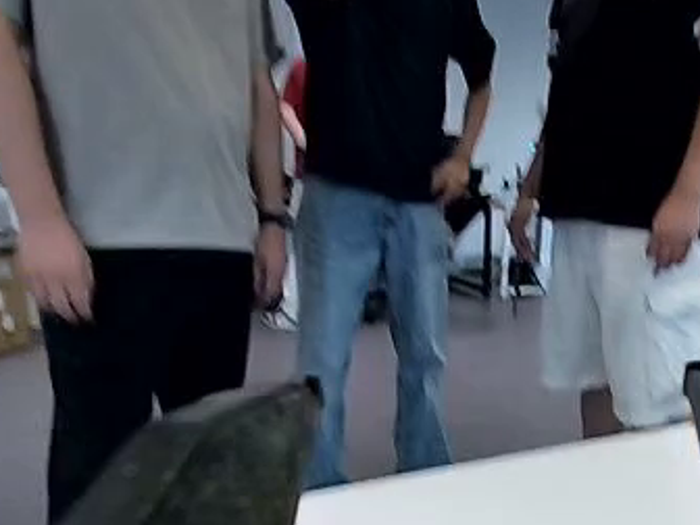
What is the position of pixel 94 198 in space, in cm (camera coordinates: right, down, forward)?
(-35.1, -8.2, 100.0)

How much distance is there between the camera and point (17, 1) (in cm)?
95.6

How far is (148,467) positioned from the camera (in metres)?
0.067

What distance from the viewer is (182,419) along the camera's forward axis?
0.074m

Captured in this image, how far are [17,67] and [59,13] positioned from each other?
0.090 meters

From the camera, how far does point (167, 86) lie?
40.11 inches

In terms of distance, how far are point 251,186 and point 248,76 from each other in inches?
6.89

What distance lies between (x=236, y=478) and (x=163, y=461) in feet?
0.036

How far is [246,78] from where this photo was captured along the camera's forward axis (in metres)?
1.127

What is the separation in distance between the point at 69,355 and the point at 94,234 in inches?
7.43

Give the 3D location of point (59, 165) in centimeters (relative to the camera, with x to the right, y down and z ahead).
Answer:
(-39.1, -12.5, 99.5)

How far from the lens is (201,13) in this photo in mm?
1055

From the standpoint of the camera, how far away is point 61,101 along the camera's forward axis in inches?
38.71

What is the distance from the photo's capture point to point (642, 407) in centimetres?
104.9

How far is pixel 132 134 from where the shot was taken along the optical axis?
3.298 feet

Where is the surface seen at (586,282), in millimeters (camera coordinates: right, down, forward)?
(455, 33, 1172)
